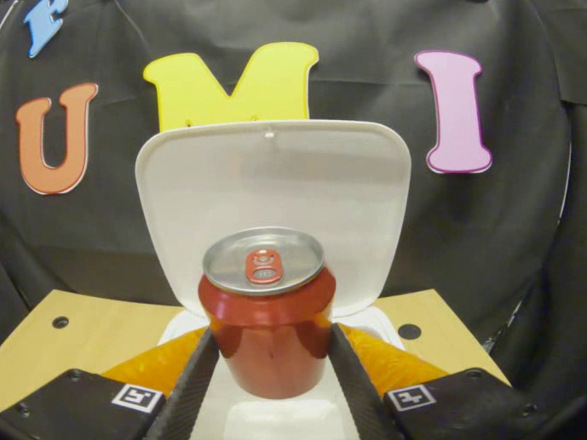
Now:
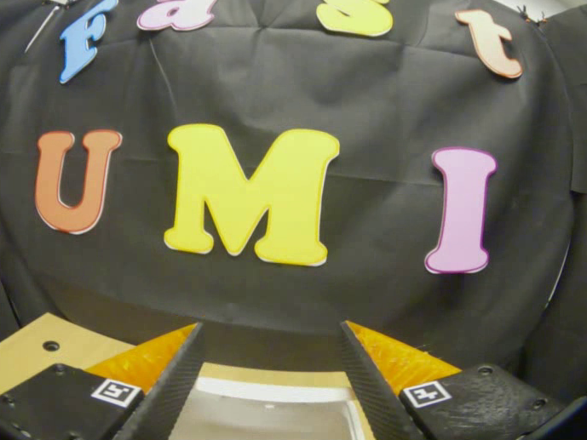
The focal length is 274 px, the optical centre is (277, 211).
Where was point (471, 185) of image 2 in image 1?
[459, 84]
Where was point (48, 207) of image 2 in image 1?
[35, 173]
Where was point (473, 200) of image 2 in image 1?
[464, 98]
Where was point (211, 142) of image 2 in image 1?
[187, 67]
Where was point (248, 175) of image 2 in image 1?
[229, 91]
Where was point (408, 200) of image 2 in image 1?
[398, 99]
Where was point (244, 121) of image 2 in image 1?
[217, 43]
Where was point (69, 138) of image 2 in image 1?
[46, 102]
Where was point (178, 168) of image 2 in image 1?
[157, 98]
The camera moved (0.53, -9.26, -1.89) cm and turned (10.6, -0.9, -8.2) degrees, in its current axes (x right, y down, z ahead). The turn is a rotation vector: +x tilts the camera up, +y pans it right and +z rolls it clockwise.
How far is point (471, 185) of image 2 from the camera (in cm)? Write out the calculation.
Same point in image 1: (459, 84)
Lens distortion: too large to triangulate
Estimated depth ≈ 46.2 cm
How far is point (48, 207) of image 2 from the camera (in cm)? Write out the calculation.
Same point in image 1: (35, 173)
Lens distortion: too large to triangulate
Estimated depth ≈ 54.3 cm
